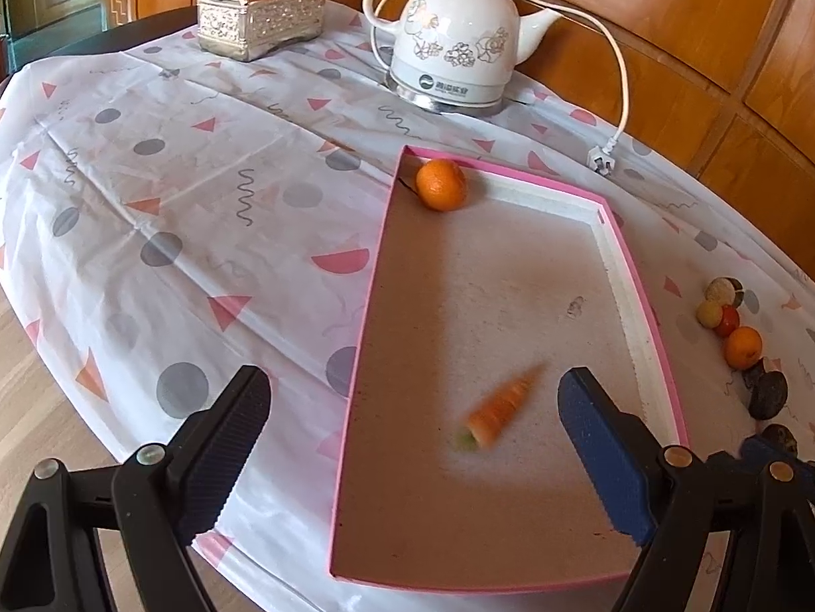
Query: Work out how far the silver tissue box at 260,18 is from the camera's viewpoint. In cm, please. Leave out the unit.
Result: 44.1
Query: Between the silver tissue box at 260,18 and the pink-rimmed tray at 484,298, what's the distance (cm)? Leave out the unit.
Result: 45.5
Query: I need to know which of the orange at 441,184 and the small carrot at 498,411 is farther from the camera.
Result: orange
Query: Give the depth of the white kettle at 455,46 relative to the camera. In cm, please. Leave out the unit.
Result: 39.4
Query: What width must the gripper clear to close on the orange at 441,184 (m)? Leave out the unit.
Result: 0.039
